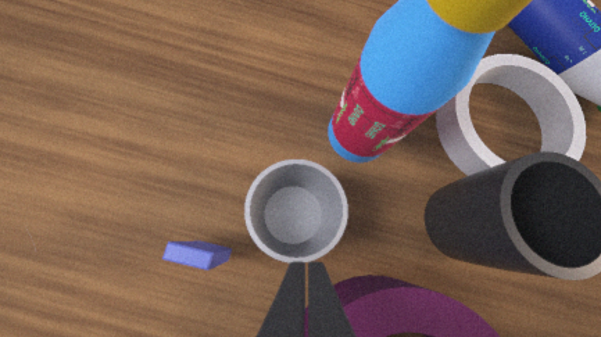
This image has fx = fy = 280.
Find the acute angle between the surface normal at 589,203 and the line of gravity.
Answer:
approximately 90°
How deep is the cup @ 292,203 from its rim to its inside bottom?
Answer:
approximately 0.03 meters
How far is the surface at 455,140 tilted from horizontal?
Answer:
approximately 90°
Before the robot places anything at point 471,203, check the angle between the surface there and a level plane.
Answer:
approximately 89°
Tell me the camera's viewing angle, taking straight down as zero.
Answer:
approximately 15°
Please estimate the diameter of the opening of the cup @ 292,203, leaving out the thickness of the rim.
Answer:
approximately 0.05 meters
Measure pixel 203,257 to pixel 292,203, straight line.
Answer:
approximately 0.07 meters
